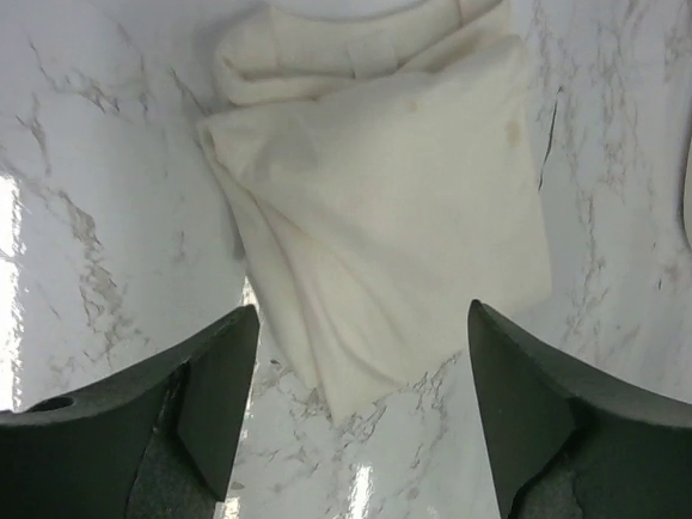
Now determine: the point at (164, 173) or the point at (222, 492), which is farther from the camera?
The point at (164, 173)

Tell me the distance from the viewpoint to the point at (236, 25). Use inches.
9.9 inches

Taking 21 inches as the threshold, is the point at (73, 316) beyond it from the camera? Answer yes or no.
No

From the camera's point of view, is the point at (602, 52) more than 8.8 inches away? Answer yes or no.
Yes

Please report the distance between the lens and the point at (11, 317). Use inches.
9.4 inches

